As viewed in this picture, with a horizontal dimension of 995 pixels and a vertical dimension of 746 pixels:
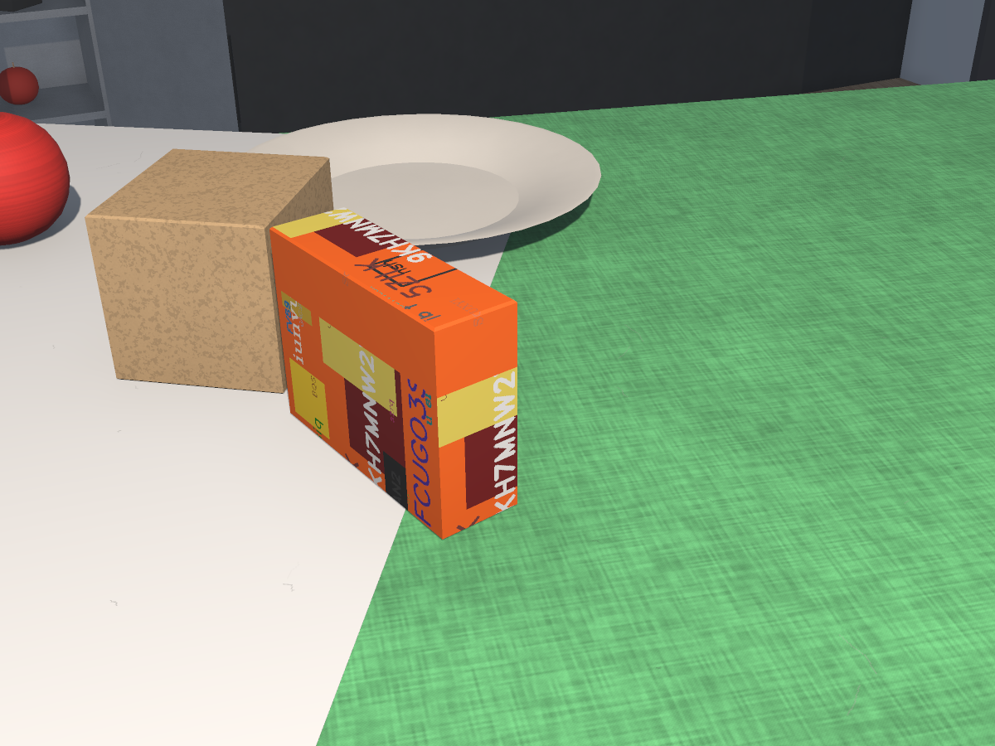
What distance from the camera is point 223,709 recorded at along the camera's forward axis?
0.29m

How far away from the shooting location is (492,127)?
637mm

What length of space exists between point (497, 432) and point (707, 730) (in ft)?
0.34

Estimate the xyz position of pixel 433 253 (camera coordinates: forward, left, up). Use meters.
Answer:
(0.528, 0.029, 0.055)

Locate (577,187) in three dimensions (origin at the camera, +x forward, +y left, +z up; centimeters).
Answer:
(55.5, -3.8, 8.9)

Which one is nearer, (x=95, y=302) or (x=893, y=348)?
(x=893, y=348)

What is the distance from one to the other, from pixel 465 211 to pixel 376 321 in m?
0.24

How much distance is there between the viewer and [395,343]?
328 millimetres

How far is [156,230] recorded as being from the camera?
395 millimetres

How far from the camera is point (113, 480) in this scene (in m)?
0.37

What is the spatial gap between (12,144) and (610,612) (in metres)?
0.35

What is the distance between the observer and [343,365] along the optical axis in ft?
1.18

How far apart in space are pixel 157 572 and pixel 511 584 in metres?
0.10

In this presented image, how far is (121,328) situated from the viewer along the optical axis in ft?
1.37

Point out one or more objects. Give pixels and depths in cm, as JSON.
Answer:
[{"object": "box", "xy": [201, 265], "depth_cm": 39.8}]

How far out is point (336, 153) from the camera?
2.031 feet

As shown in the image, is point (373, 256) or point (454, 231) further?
point (454, 231)

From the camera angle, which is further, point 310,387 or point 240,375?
point 240,375
